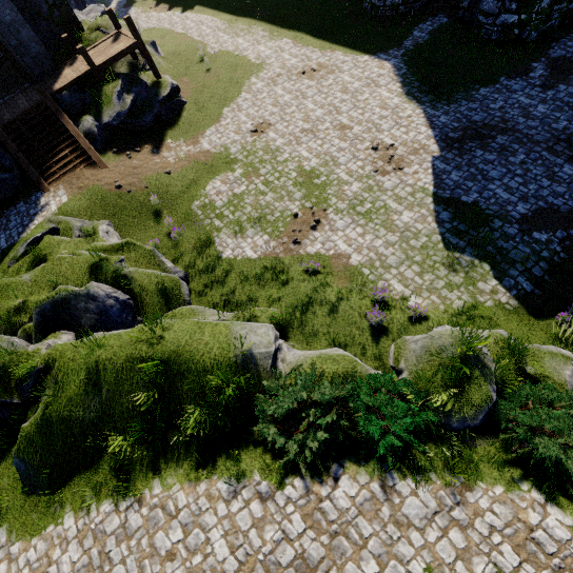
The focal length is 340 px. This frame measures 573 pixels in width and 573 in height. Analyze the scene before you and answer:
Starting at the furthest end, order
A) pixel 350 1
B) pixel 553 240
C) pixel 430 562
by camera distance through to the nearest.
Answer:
pixel 350 1
pixel 553 240
pixel 430 562

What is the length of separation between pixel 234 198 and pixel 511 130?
1233 centimetres

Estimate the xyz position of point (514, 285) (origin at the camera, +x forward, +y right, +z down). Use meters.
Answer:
(11.16, 7.36, 0.02)

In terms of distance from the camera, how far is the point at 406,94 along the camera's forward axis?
17.9 m

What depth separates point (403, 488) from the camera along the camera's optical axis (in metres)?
6.87

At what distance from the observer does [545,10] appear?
17.3 metres

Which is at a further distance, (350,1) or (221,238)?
(350,1)

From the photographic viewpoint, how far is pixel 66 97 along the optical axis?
1893cm

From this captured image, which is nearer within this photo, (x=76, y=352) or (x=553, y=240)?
(x=76, y=352)

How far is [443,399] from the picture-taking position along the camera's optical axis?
25.1 ft

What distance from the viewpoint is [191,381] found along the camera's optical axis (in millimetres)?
8189

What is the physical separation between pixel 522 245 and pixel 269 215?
9683 millimetres

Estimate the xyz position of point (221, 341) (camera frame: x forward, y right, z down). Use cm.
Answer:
(860, -169, 145)

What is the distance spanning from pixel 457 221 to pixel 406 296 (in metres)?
3.76

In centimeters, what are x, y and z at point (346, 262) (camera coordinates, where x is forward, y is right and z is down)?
(1301, 225, -87)

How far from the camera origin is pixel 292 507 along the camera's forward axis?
6835 mm

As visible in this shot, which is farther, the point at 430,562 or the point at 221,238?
the point at 221,238

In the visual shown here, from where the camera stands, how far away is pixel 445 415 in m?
7.50

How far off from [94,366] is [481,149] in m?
16.4

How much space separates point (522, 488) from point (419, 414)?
7.34 ft

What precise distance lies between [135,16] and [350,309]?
134ft

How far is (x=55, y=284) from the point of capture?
12410 mm

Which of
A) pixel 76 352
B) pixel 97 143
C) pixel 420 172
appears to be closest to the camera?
pixel 76 352
